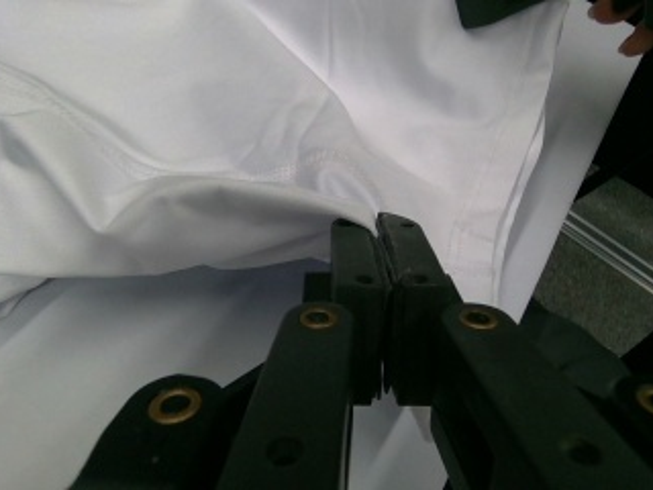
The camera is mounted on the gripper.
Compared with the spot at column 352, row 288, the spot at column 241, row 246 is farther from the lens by 40 millimeters.
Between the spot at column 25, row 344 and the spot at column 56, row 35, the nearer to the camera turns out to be the spot at column 25, row 344.
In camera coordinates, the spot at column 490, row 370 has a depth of 61 millimeters.
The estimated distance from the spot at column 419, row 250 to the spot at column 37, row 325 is 113 millimeters.
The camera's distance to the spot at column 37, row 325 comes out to 132 millimeters.
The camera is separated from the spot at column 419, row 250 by 93 millimeters.
